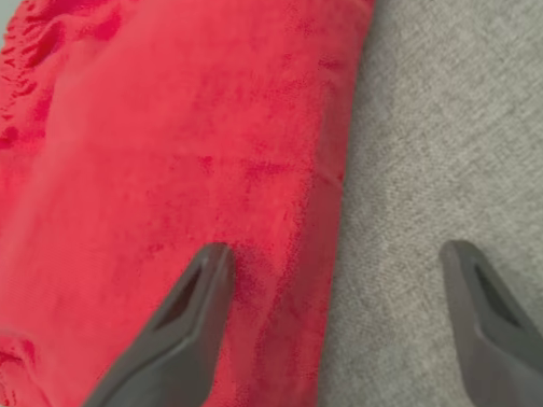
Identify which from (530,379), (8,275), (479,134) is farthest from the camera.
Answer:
(8,275)

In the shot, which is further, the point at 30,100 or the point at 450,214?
the point at 30,100

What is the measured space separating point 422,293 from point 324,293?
21 mm

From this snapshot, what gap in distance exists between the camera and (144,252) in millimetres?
121

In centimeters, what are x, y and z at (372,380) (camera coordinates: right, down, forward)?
(2.1, 3.7, 10.9)

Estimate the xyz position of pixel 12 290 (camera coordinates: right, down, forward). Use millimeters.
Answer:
(-66, 22, 141)

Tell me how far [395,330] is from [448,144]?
0.040 metres

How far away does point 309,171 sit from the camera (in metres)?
0.108

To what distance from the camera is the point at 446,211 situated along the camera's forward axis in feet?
0.349

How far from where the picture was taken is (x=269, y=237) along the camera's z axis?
109 millimetres

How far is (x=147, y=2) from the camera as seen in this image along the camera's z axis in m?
0.132

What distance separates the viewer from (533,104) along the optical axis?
0.100m

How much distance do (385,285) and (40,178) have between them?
94mm

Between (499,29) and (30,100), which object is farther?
(30,100)

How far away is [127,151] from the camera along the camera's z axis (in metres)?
0.124

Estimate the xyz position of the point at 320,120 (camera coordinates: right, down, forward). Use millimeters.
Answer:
(10, -17, 110)

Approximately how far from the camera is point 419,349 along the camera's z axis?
0.340 feet

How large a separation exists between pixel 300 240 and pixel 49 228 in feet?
0.221

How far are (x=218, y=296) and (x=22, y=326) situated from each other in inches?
2.91

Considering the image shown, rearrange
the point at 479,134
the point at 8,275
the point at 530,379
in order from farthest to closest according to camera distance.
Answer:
1. the point at 8,275
2. the point at 479,134
3. the point at 530,379

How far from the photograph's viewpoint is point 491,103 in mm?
105

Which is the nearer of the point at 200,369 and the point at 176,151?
the point at 200,369

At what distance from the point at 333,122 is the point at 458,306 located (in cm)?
4.7
